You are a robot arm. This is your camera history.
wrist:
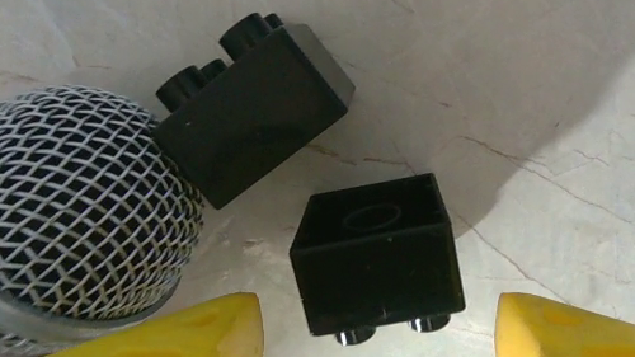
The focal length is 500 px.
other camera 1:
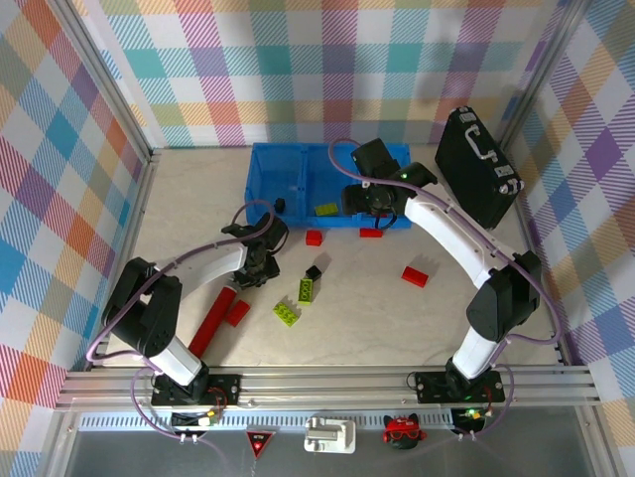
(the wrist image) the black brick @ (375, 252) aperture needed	0.031 m.
